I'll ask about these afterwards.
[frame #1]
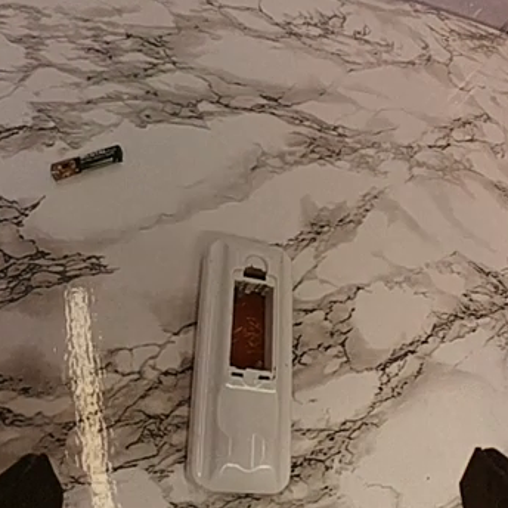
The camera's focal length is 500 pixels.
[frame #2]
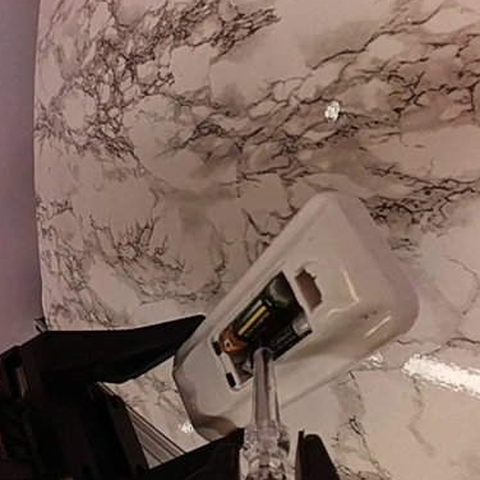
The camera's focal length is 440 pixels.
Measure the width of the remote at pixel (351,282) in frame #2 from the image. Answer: Approximately 46mm.
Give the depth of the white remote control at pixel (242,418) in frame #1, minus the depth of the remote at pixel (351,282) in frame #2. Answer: 104mm.
